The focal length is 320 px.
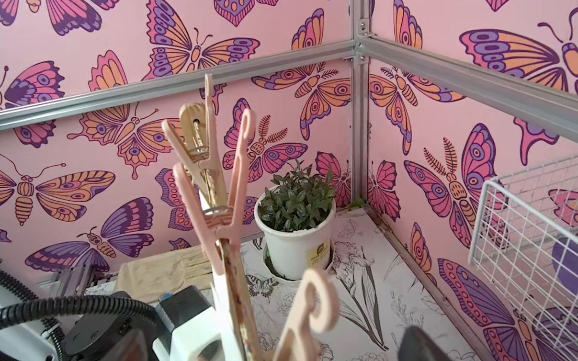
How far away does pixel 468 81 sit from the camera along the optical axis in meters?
0.434

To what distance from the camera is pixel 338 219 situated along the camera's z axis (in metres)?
0.848

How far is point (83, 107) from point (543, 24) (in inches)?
28.65

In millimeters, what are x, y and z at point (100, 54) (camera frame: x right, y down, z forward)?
(-365, -227, 594)

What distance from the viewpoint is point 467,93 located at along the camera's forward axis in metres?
0.437

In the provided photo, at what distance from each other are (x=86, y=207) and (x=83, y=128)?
0.601 ft

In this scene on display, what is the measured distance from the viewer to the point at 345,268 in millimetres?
718

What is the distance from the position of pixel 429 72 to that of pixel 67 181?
74.2cm

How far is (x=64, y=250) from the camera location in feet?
2.501

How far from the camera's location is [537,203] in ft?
1.417

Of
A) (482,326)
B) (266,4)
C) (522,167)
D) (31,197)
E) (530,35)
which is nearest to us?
(530,35)

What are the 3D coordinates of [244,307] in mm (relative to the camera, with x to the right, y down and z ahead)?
(-21, 54, 151)

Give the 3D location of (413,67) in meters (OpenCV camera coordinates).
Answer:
(0.202, -0.173, 0.532)

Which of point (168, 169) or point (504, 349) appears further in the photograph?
point (168, 169)

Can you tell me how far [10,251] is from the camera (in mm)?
724

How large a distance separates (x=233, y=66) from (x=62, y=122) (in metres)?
0.364

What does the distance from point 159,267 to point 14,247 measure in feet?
1.094

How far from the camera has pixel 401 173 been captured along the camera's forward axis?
720 millimetres

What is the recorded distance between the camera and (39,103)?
0.599 meters

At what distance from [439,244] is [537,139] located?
0.940 feet

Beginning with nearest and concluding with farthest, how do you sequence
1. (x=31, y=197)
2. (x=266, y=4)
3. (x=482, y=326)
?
(x=482, y=326), (x=266, y=4), (x=31, y=197)

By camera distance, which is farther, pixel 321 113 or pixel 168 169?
pixel 321 113

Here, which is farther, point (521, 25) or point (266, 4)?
point (266, 4)
